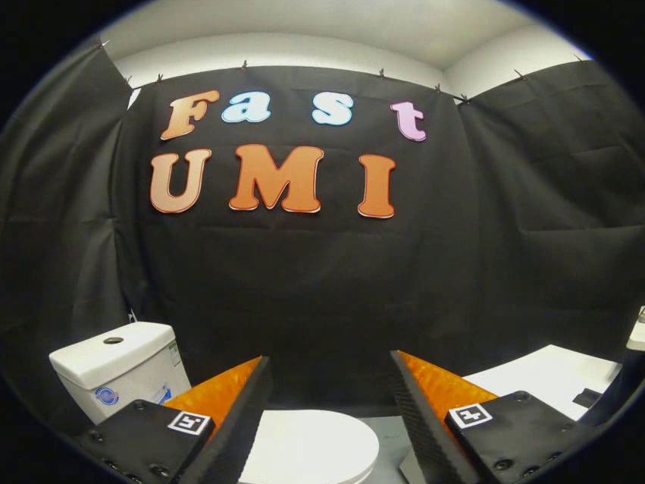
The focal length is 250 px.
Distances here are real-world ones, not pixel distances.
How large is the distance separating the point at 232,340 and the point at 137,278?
1.844 ft

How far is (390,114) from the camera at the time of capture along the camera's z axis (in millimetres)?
1061

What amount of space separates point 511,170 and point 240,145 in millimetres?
1284

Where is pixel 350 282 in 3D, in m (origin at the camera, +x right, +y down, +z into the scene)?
(0.113, 0.187, 0.986)

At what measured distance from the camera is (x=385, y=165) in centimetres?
104.1

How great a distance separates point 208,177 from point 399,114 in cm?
97.8

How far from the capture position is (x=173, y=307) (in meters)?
0.92

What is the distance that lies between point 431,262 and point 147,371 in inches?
43.91

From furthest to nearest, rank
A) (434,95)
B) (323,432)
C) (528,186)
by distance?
1. (434,95)
2. (528,186)
3. (323,432)

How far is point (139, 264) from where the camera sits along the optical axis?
3.018ft

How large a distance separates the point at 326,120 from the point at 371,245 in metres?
0.69

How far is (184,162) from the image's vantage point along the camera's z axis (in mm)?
944

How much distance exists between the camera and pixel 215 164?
95.6 cm

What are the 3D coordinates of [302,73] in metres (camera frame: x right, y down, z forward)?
(-0.111, -1.035, 1.027)

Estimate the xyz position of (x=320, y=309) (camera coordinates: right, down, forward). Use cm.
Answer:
(-0.7, 31.0, 96.9)

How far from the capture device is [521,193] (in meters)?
0.88

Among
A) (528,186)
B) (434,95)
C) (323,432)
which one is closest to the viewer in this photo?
(323,432)

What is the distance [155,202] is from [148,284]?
1.418ft

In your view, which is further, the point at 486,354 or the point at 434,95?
the point at 434,95

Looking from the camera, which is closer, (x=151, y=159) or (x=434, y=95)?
(x=151, y=159)

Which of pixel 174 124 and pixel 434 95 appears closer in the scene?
pixel 174 124

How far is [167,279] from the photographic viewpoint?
3.020 ft

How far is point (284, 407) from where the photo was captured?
0.95m
